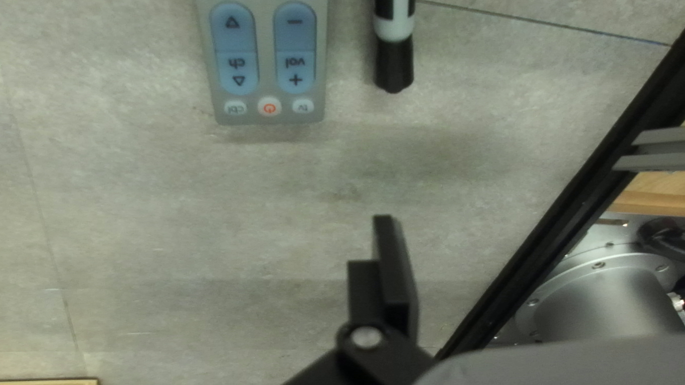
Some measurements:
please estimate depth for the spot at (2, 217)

About 0.292 m.

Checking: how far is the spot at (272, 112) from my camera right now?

About 0.234 m.

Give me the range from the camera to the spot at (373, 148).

About 0.283 m.

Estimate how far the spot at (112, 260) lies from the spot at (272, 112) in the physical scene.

About 0.162 m.

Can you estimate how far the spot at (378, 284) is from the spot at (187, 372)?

About 0.372 m.

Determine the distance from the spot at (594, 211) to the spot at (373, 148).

About 0.144 m.

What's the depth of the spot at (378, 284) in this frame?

About 0.126 m.

